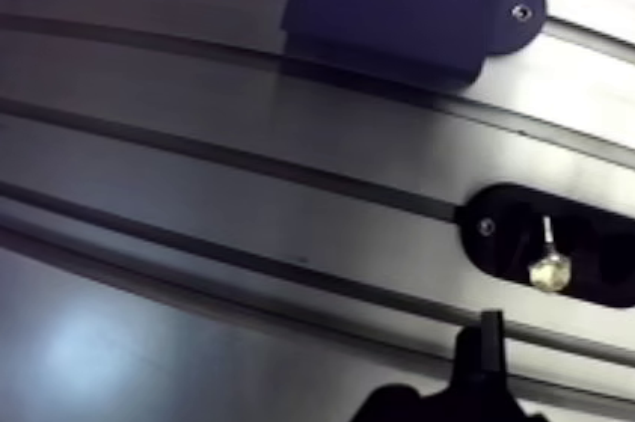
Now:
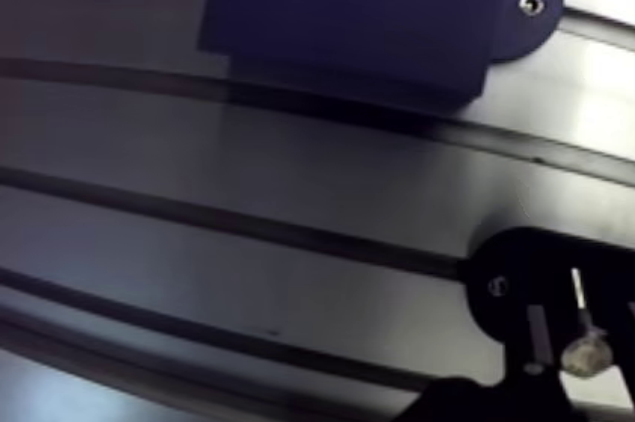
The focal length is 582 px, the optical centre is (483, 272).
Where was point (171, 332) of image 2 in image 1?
[215, 255]
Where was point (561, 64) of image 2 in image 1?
[544, 59]
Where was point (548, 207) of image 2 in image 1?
[528, 169]
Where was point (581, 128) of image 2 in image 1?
[557, 110]
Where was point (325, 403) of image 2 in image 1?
[338, 319]
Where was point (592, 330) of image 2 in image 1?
[554, 254]
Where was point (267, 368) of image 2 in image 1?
[294, 288]
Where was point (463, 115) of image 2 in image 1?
[464, 93]
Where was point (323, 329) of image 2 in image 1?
[343, 256]
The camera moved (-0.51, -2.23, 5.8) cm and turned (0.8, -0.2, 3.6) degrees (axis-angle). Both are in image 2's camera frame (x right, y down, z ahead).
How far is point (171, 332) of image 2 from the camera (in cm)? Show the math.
In image 1: (215, 255)
Lens distortion: too large to triangulate
Estimated depth ≈ 22.3 cm
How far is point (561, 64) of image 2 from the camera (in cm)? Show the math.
In image 1: (544, 59)
Lens distortion: too large to triangulate
Estimated depth ≈ 19.8 cm
